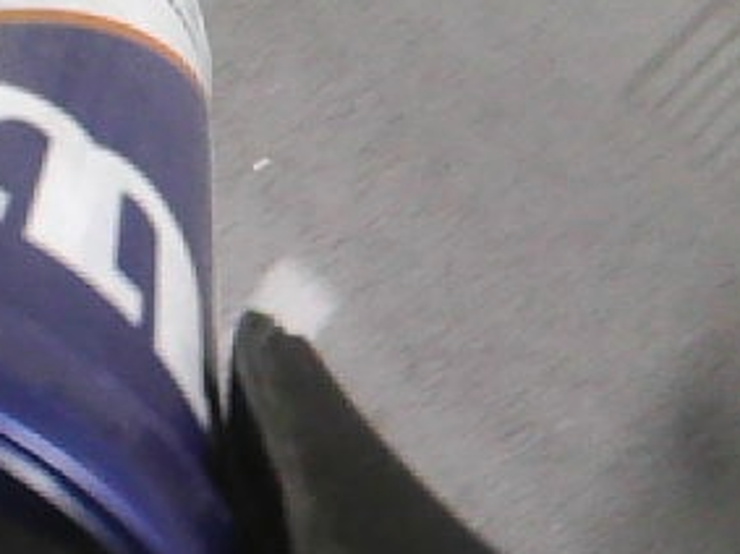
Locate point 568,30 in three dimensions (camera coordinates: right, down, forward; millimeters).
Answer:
(100, -125, 657)

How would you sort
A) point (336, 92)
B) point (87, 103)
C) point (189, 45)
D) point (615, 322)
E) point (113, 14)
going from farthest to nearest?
point (615, 322), point (336, 92), point (189, 45), point (113, 14), point (87, 103)

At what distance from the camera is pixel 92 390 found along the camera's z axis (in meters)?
0.09

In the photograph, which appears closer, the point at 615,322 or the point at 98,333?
the point at 98,333

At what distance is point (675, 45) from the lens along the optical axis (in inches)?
28.35

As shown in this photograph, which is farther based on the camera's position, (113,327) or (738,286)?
(738,286)

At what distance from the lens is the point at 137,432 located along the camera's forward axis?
0.301 feet

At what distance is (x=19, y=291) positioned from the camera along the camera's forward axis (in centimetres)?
9.2

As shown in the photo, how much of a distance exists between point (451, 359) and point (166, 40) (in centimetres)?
33.8

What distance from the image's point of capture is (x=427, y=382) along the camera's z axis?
1.569 ft

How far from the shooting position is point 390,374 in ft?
1.53

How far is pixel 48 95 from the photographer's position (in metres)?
0.12

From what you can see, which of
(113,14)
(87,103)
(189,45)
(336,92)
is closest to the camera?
(87,103)

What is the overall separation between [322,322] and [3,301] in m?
0.37

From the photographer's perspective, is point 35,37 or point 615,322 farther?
point 615,322

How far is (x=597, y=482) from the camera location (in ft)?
1.69

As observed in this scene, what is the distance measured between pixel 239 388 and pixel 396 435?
35.2cm

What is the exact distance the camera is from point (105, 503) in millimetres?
85

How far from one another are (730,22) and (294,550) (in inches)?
29.44

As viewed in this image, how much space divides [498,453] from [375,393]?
56 millimetres

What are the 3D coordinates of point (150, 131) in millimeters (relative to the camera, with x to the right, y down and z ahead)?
(-23, -15, 132)

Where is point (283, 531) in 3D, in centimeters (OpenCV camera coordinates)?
(-0.6, 1.6, 8.6)

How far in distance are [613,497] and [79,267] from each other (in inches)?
17.25
